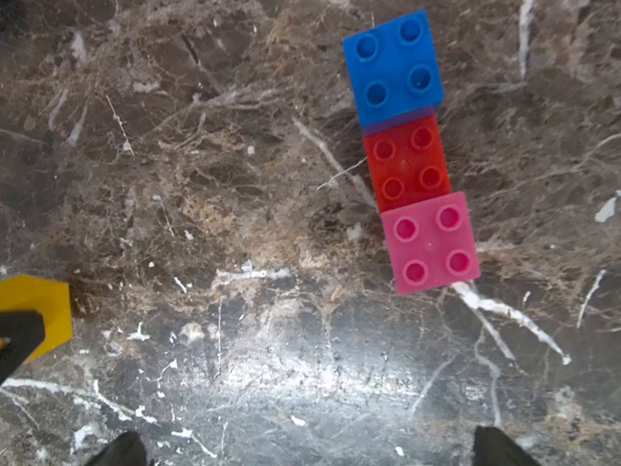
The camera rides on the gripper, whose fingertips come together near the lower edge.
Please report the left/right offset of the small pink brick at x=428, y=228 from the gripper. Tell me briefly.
Just about 4.5 centimetres to the right.
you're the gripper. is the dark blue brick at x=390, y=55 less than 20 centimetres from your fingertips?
Yep.
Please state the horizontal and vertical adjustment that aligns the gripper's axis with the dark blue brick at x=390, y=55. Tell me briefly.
It's 3.0 centimetres to the right and 9.3 centimetres up.
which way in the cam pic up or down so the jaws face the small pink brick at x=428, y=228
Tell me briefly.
Direction: up.
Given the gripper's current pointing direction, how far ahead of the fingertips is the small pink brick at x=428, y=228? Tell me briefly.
Roughly 6.2 centimetres.
